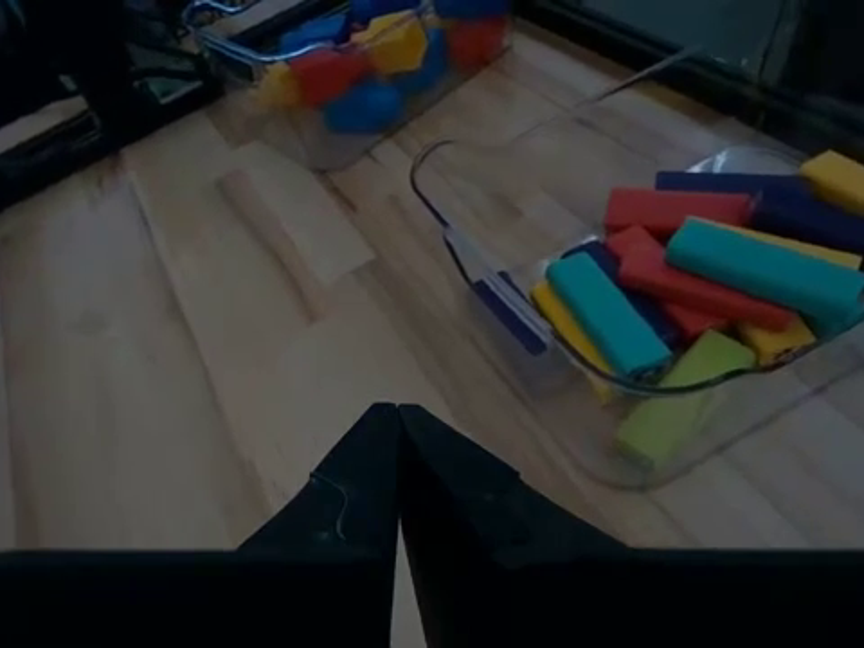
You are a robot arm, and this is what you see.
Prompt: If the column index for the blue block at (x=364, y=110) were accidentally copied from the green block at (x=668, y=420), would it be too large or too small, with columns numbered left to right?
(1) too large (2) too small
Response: 1

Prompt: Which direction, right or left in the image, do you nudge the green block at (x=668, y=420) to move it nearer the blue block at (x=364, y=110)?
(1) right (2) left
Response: 2

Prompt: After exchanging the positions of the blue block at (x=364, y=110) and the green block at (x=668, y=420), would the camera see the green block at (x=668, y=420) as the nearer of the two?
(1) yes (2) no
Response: 2

